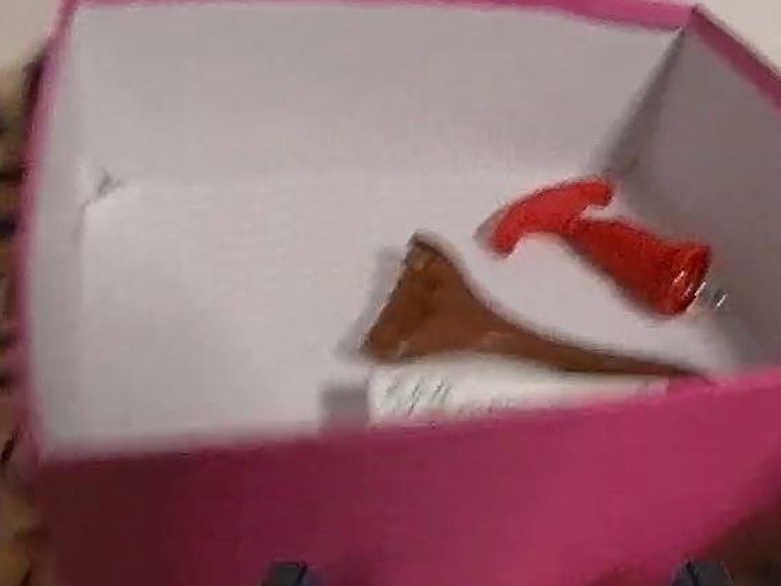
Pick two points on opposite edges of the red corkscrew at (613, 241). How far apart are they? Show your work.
Physical size: about 9.5 cm
Opposite edges: (513, 203), (706, 277)
Apparent size = sqrt((706 - 513)^2 + (277 - 203)^2) = 207 px
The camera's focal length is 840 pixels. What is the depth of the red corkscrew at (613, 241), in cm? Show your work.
Distance = focal length * physical size / apparent size = 840 * 9.5 / 207 = 38.6 cm
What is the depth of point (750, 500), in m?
0.234
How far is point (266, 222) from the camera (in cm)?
35.2
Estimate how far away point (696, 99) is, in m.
0.395
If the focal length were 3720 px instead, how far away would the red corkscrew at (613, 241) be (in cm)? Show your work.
Distance = focal length * physical size / apparent size = 3720 * 9.5 / 207 = 170.7 cm
